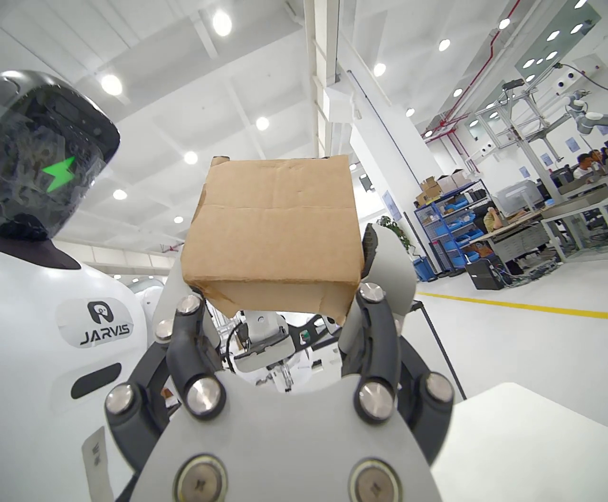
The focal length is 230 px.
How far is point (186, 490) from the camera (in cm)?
4.4
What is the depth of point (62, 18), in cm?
237.9
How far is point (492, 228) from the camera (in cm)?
342.0
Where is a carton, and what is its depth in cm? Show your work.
Pixel: (275, 237)
Edge pixels: (186, 239), (360, 239)
Size in the image = 360 - 186 = 174 px
Physical size: about 8.0 cm
Depth = focal length * physical size / size in the image = 230 * 8.0 / 174 = 10.6 cm
